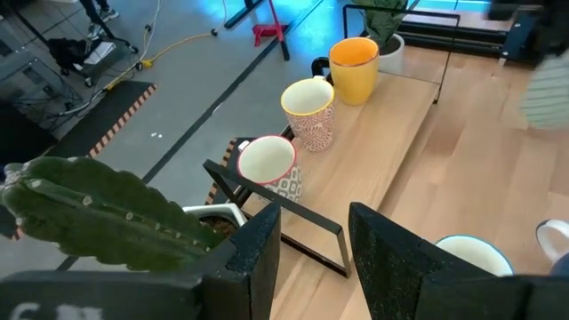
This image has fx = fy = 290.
Q: The grey-patterned mug near [268, 164] sideways from the fingers: how far? Answer in mm. Number only. Positive means right.
A: -39
Q: Quick check: fingertips to the grey-patterned mug near [268, 164], along the approach axis, how far? Answer in mm. Number only.
A: 299
Q: If you want to line up with the cactus near [84, 205], is it a left or a right move?
A: left
